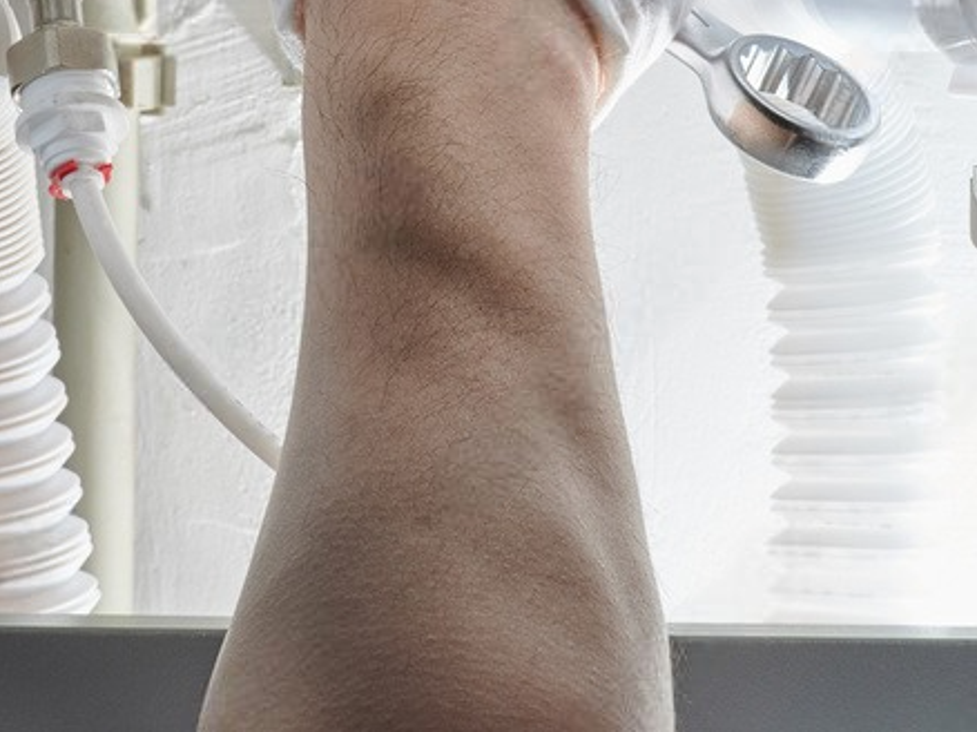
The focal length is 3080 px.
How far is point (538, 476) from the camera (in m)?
0.66
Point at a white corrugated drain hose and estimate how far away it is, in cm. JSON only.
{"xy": [857, 382], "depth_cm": 88.9}
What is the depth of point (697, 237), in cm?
100.9
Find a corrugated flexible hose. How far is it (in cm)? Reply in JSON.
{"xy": [16, 418], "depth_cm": 87.9}
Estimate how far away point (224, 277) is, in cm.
100.0
